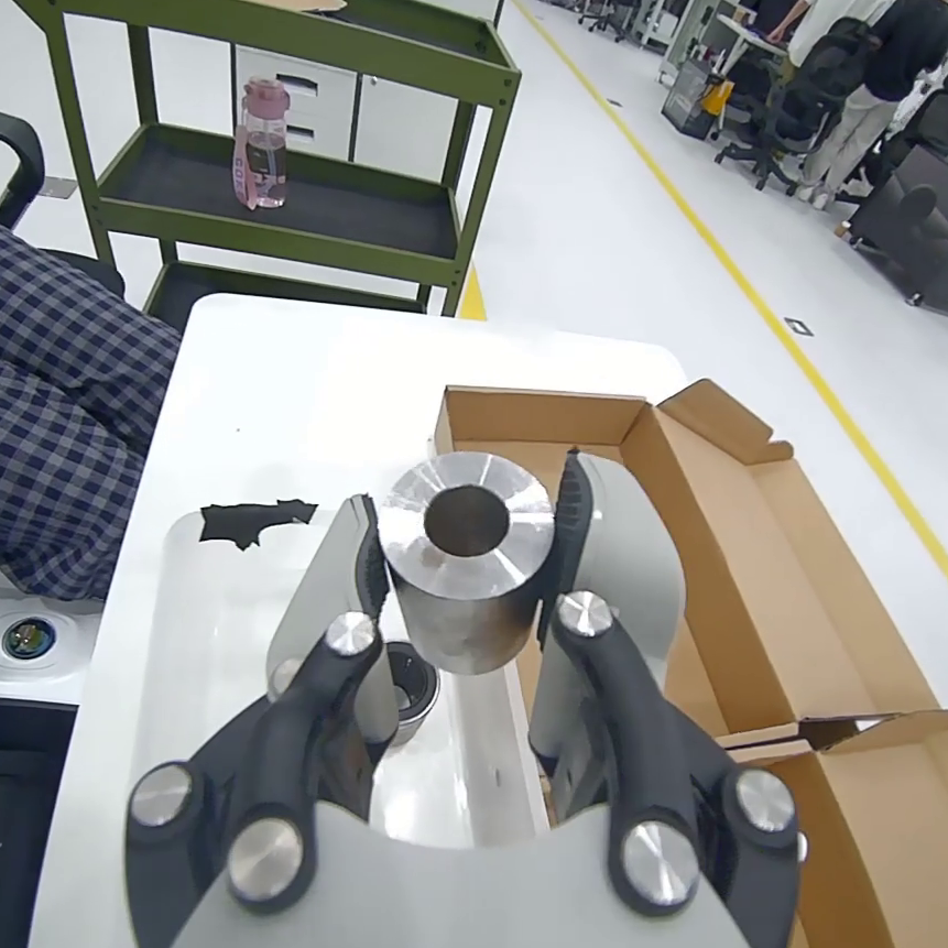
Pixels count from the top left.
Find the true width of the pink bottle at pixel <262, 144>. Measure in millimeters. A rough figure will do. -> about 93 mm
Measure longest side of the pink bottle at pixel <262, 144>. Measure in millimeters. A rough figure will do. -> about 221 mm
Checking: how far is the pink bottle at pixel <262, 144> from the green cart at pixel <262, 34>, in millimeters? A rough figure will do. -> about 317 mm
